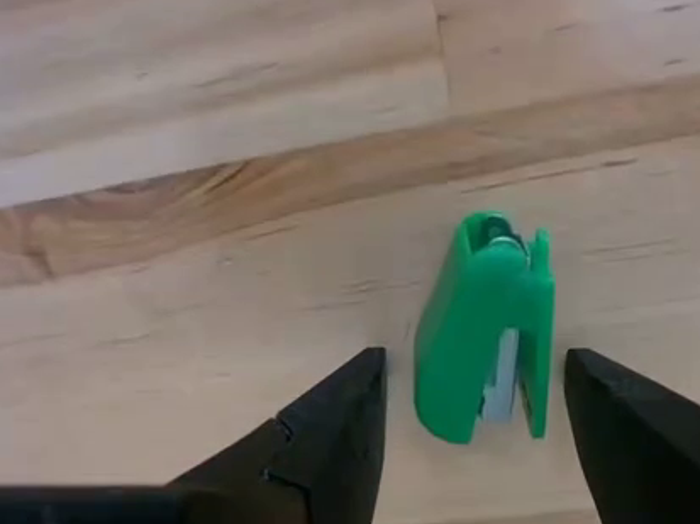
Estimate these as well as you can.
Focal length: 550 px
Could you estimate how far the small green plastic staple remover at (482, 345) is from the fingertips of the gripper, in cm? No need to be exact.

It's 2 cm.

